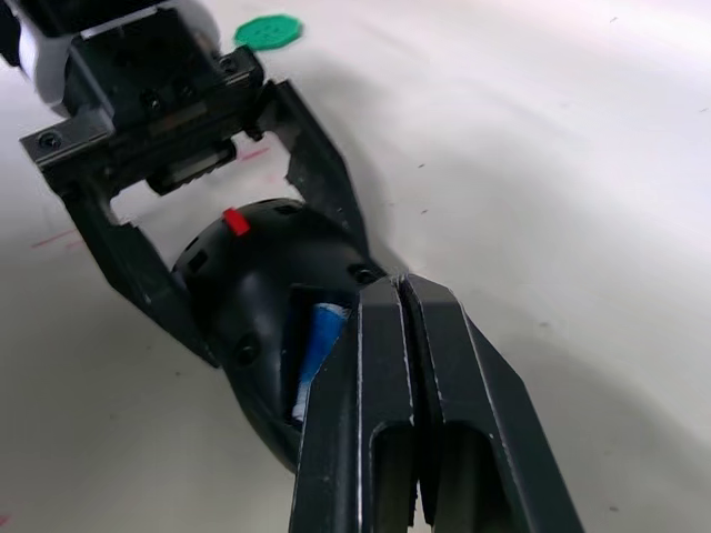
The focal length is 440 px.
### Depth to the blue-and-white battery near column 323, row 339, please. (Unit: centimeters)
12.1

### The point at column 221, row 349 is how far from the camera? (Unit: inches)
5.1

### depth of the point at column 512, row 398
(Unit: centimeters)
6.2

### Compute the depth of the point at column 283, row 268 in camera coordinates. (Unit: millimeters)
133

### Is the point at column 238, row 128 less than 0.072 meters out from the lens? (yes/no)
No.

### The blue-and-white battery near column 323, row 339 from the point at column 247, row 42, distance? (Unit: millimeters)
245

